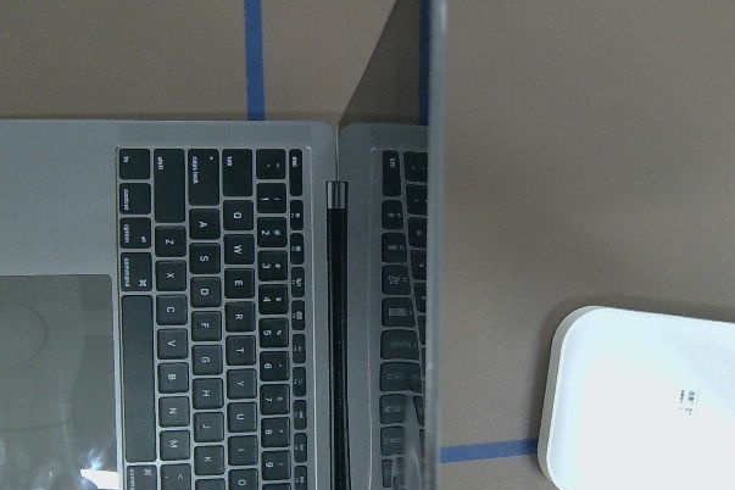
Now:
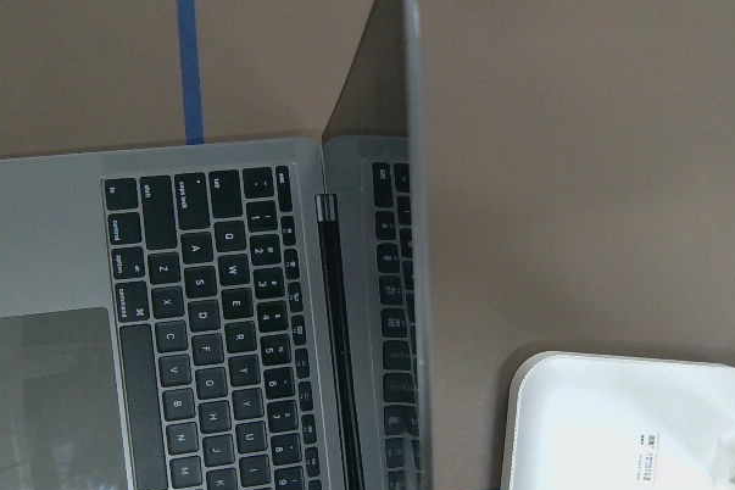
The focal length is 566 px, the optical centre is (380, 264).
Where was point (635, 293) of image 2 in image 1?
[679, 252]
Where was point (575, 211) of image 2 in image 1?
[623, 168]
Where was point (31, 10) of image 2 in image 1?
out of view
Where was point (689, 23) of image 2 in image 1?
out of view
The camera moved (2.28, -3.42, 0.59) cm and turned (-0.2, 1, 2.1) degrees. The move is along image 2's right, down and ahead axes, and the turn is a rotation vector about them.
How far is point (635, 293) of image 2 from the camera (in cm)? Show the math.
Same point in image 1: (679, 252)
Lens distortion: small
With the camera's turn undone = (679, 252) rotated by (0.2, -1, -2.1) degrees = (666, 239)
Disparity in y = 239 - 293 = -54 px
Pixels from centre = 239 - 264 = -25 px
Depth = (focal length * move down - pixels from centre * move ahead) / disparity = (566 * (-3.42) - (-25) * 0.59) / (-54) = (-1935.72 - (-14.75)) / (-54) = -1920.97 / (-54) = 35.6 cm
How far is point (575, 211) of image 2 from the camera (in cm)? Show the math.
Same point in image 1: (623, 168)
Lens distortion: small
With the camera's turn undone = (623, 168) rotated by (0.2, -1, -2.1) degrees = (608, 158)
Disparity in y = 158 - 211 = -53 px
Pixels from centre = 158 - 264 = -106 px
Depth = (focal length * move down - pixels from centre * move ahead) / disparity = (566 * (-3.42) - (-106) * 0.59) / (-53) = (-1935.72 - (-62.54)) / (-53) = -1873.18 / (-53) = 35.3 cm
